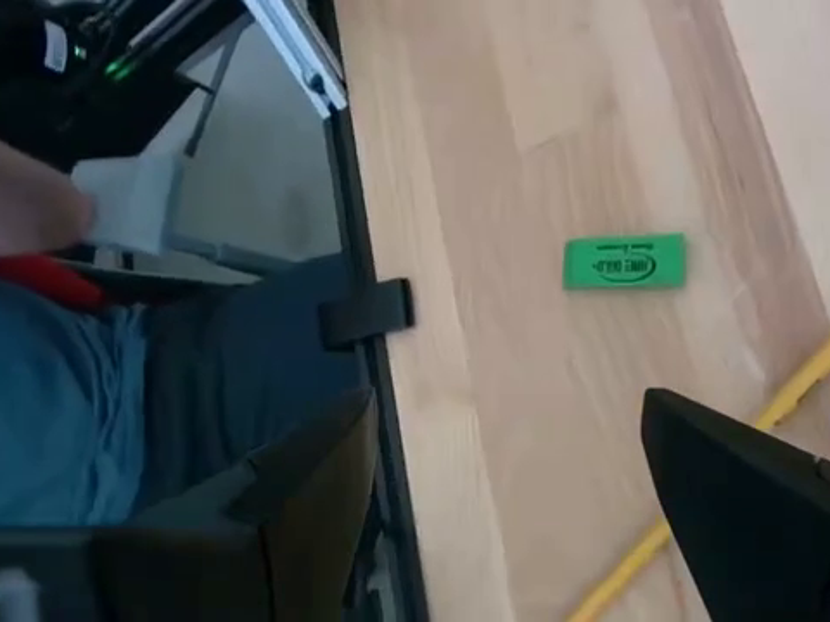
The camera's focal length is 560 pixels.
If the photo were mistakenly rotated 180 degrees and then flipped left-to-right, which side of centre would the green eraser be on, left or right? right
Would a small move of the gripper to the camera's left take it farther from the green eraser? yes
